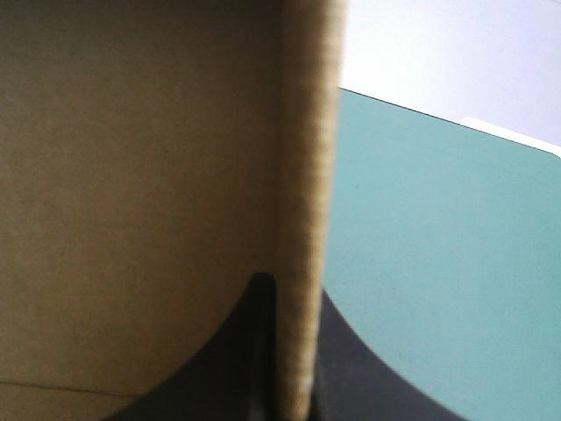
Tell me the distance from the viewpoint to the surface at column 44, row 306. Report lengths in mm. Answer: 193 mm
Which is the closer of the two, the surface at column 449, row 99 or the surface at column 544, row 284? Answer: the surface at column 544, row 284
Based on this photo, what's the distance between the surface at column 422, row 357 and the surface at column 500, row 206 (mm)? Answer: 227 mm
Is distance camera to the surface at column 550, row 260 smaller than 300 mm? (yes/no) Answer: no
Given the surface at column 422, row 357 and the surface at column 98, row 362, return the one closer to the camera. Answer: the surface at column 98, row 362
